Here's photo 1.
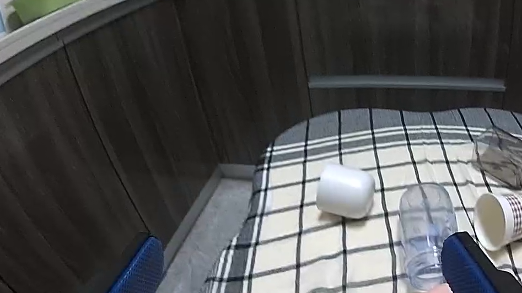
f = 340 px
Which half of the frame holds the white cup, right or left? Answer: right
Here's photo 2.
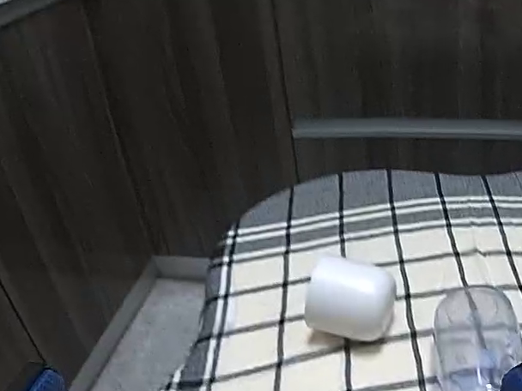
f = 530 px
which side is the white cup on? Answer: right
